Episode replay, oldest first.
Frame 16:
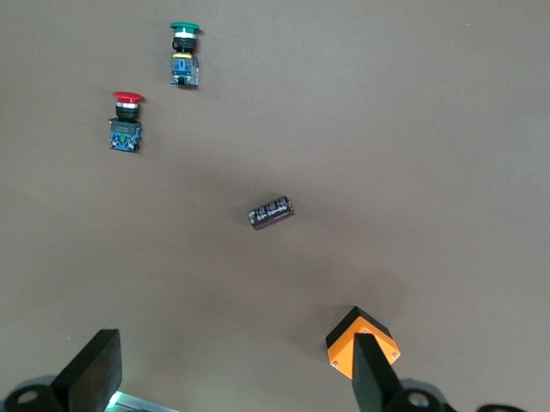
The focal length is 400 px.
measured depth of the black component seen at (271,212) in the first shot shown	56.5 cm.
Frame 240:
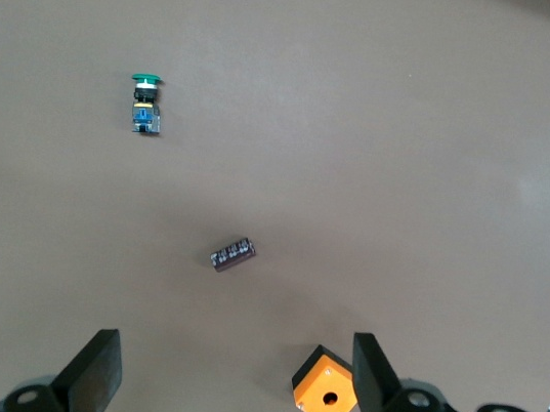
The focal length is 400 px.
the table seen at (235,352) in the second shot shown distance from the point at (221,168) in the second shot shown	28.9 cm.
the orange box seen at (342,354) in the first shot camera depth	57.8 cm.
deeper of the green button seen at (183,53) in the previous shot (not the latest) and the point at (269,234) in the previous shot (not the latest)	The point at (269,234) in the previous shot (not the latest).
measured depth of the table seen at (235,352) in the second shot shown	62.6 cm.
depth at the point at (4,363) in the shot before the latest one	66.6 cm.
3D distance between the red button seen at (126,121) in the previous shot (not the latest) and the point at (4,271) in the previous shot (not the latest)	33.0 cm.
